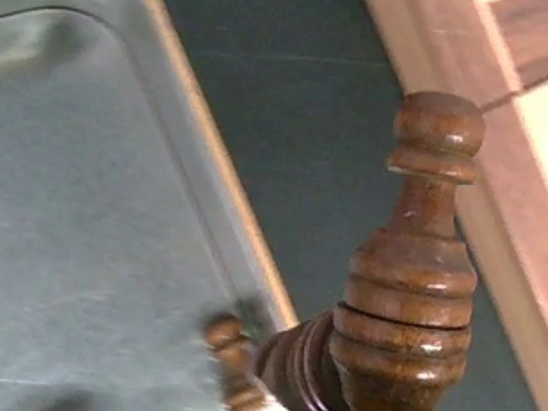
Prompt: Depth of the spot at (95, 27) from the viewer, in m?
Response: About 0.199m.

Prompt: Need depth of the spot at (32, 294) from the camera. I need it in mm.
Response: About 191mm.

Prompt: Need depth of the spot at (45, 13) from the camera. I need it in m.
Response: About 0.195m.

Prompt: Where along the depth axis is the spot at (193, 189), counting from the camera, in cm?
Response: About 20.1cm.

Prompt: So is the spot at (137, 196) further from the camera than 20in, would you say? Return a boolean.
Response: False

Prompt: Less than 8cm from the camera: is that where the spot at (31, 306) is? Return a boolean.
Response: False

